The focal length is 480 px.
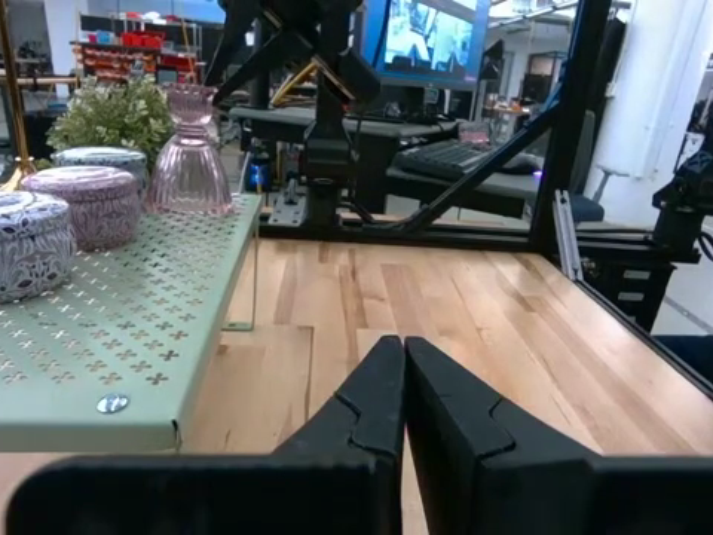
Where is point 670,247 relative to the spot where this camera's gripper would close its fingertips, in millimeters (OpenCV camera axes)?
(517, -54, 688)

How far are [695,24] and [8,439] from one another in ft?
12.609

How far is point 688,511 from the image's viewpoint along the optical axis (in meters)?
0.035

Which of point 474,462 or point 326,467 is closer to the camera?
point 326,467

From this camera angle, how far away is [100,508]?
0.117 feet

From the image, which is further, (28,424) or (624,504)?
(28,424)

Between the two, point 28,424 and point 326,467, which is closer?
point 326,467

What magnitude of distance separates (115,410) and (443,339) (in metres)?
0.329

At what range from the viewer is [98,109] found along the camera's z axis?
49.4 centimetres

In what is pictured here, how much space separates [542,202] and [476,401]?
74.7 centimetres

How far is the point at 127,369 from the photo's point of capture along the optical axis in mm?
174

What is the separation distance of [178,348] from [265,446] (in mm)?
140

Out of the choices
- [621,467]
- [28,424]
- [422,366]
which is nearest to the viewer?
[621,467]

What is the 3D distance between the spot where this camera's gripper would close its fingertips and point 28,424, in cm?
12.2

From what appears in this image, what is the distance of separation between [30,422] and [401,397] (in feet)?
0.433

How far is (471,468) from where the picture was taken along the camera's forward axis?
61mm

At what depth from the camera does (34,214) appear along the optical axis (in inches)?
8.76

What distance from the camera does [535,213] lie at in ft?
2.506

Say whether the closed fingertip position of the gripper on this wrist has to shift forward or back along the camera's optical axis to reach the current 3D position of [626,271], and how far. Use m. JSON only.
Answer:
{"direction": "forward", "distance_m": 0.697}

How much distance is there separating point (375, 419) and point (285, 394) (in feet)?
0.945

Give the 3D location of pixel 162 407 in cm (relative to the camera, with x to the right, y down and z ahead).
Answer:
(-6.3, 4.6, 15.7)

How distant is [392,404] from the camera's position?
0.235ft

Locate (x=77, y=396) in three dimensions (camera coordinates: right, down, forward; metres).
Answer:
(-0.093, 0.043, 0.159)

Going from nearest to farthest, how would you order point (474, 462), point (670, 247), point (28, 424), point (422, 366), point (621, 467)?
1. point (621, 467)
2. point (474, 462)
3. point (422, 366)
4. point (28, 424)
5. point (670, 247)

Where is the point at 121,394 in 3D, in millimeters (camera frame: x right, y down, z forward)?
(-79, 43, 162)

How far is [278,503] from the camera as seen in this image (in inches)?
1.39

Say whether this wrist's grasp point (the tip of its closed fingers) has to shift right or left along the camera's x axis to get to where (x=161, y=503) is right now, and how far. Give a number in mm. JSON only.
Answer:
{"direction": "left", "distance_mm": 26}
